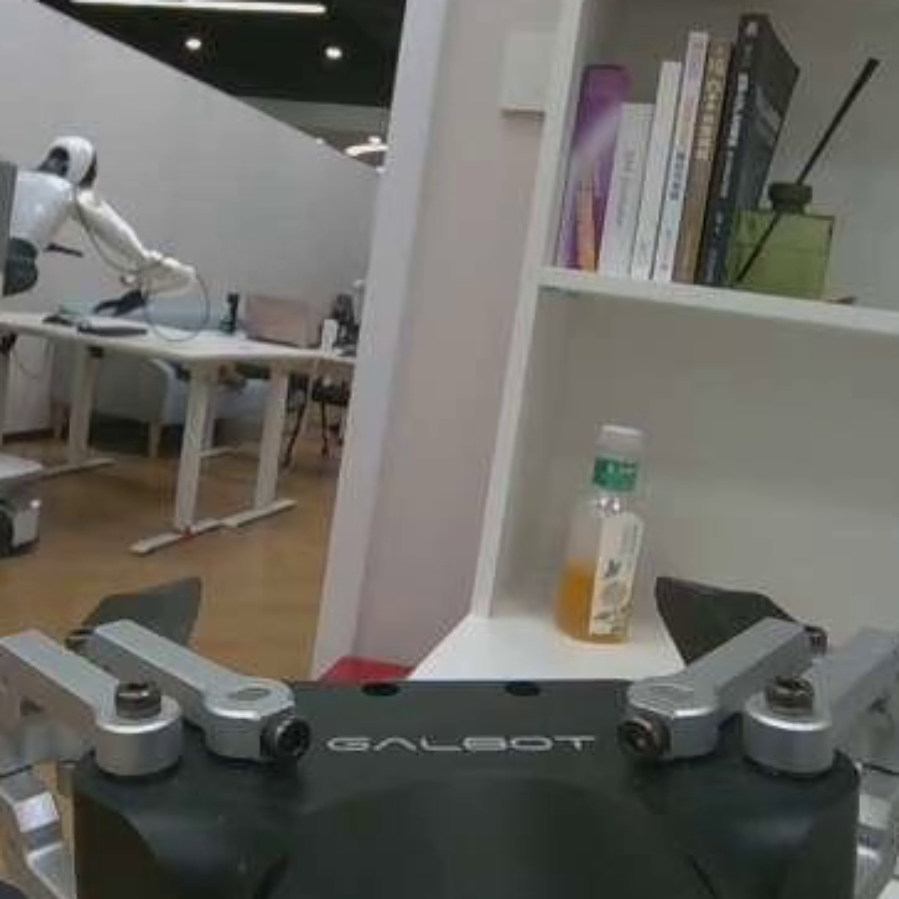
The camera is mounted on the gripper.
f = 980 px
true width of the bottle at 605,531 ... 7 centimeters
